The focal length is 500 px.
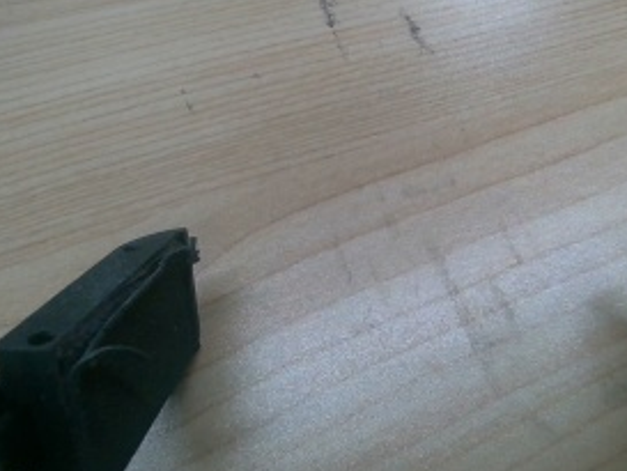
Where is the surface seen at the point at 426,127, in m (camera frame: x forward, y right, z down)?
(0.118, 0.028, -0.026)

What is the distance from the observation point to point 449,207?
10.9 centimetres

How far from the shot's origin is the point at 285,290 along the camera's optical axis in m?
0.104

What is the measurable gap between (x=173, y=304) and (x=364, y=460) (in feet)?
0.143

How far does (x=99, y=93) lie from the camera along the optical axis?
5.20 inches

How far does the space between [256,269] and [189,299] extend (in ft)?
0.074

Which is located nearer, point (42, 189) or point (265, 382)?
point (265, 382)

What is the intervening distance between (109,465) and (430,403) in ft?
0.177

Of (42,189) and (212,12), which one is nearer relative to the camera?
(42,189)

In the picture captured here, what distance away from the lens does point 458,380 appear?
93 millimetres

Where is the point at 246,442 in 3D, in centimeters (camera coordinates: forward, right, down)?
(9.3, -1.2, 3.8)

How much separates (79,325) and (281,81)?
84 millimetres

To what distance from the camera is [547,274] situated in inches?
3.93

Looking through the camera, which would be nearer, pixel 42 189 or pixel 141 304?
pixel 141 304

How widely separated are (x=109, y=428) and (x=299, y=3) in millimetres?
119

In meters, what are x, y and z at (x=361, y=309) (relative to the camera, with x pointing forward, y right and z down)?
(0.101, 0.010, 0.015)

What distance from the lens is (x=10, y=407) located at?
61 millimetres

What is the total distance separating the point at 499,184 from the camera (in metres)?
0.110

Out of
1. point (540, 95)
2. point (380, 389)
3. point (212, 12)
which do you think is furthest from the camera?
point (212, 12)

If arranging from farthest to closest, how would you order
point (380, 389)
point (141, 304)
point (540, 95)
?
point (540, 95) → point (380, 389) → point (141, 304)

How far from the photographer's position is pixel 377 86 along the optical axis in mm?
125

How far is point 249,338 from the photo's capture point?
0.101 m

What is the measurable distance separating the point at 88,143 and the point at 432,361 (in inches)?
3.75
